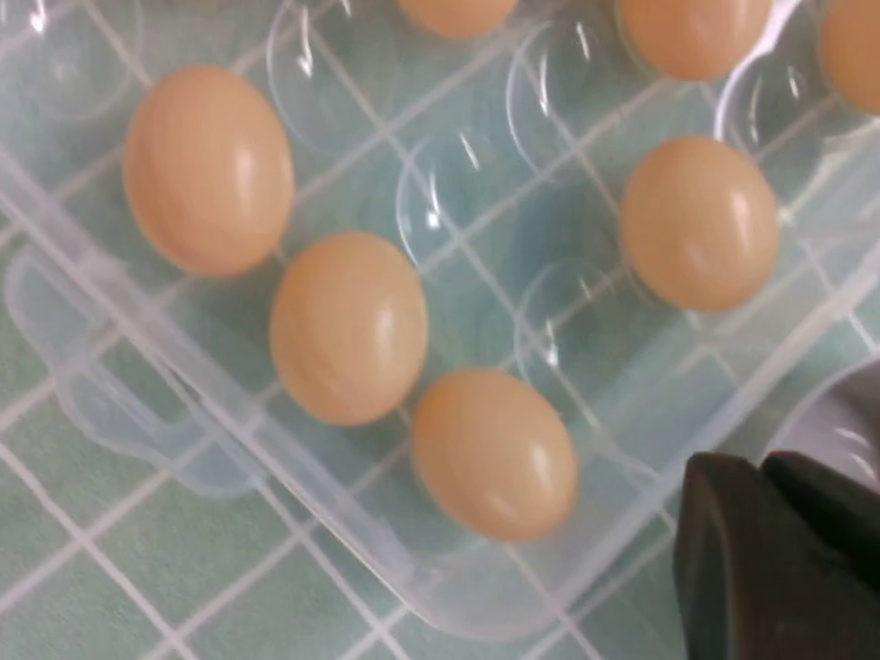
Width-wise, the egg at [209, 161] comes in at 42 mm.
